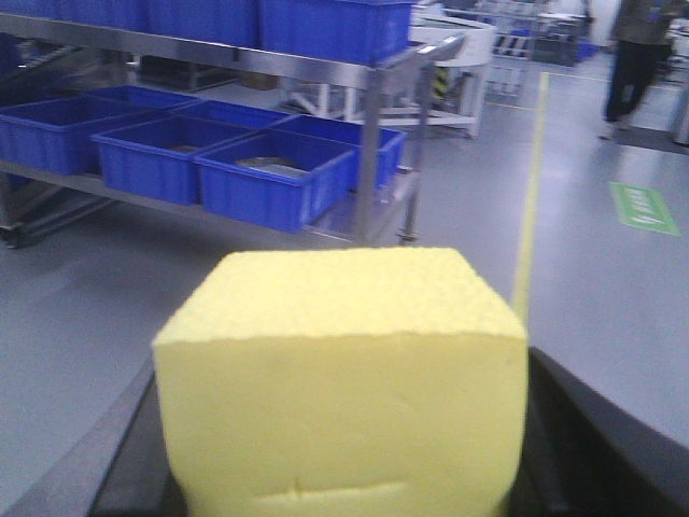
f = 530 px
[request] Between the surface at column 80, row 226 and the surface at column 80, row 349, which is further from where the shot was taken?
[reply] The surface at column 80, row 226
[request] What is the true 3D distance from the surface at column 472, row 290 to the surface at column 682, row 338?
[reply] 2.17 metres
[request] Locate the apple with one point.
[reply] Apple not found
